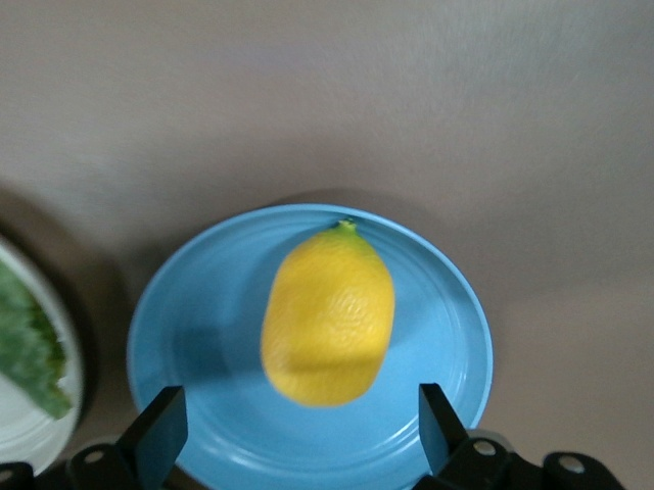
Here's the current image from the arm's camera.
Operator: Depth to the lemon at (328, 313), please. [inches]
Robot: About 6.5 in
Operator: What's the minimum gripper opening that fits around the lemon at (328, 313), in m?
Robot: About 0.057 m
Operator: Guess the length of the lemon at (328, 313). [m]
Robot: About 0.086 m
